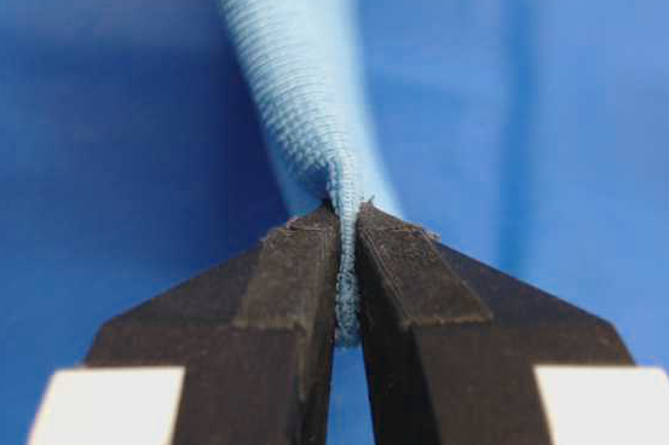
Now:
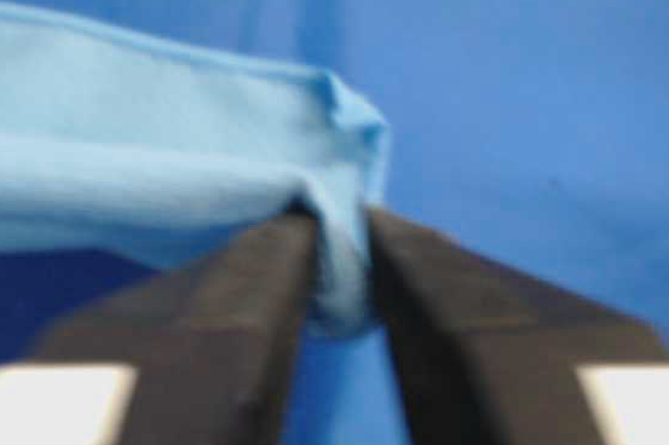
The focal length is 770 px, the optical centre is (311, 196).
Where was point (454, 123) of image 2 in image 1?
[622, 29]
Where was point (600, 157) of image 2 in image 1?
out of view
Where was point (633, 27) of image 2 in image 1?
out of view
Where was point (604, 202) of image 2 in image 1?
out of view
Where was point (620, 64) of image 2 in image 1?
out of view
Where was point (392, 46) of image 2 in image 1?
out of view
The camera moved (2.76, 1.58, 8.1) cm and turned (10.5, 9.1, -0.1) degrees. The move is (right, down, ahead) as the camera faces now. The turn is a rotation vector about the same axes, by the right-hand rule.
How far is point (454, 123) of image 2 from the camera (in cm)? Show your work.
In image 1: (622, 29)
Lens distortion: small
With the camera's turn undone = (622, 29) rotated by (-10.5, -9.1, 0.1) degrees = (482, 178)
Shift in y = 178 - 123 = 55 px
Pixels from centre = 178 - 196 = -18 px
Depth = (focal length × move down - pixels from centre × move ahead) / shift = (770 × 1.58 - (-18) × 8.1) / 55 = (1216.6 - (-145.8)) / 55 = 1362.4 / 55 = 24.8 cm
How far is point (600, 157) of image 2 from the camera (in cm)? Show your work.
In image 1: out of view, so can't triangulate
Depth ≈ 26.7 cm
